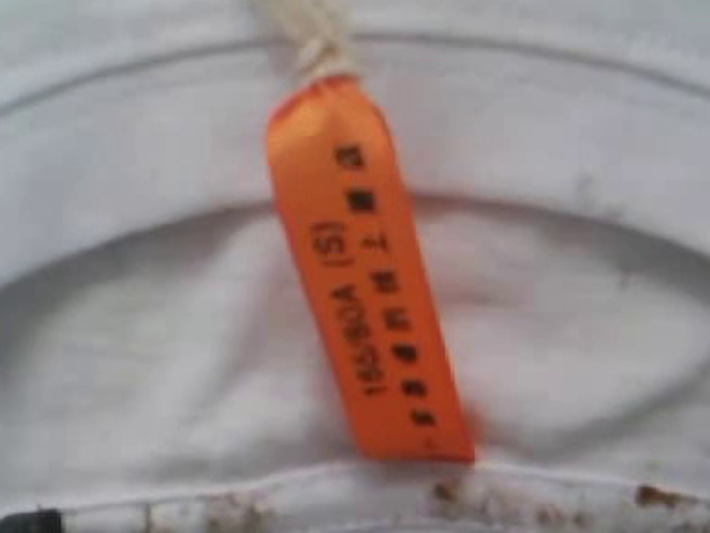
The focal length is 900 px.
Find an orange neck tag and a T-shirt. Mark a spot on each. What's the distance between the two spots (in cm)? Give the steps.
Orange neck tag: at (344, 204), depth ≈ 9.0 cm
T-shirt: at (703, 158), depth ≈ 10.5 cm
Gap across the image ≈ 4.1 cm
Depth gap = 10.5 - 9.0 = 1.5 cm
Distance = √(gap across the image² + depth gap²) = √(4.1² + 1.5²) = 4.4 cm
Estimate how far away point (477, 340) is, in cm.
11.2
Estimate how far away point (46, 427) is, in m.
0.12
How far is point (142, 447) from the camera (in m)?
0.12
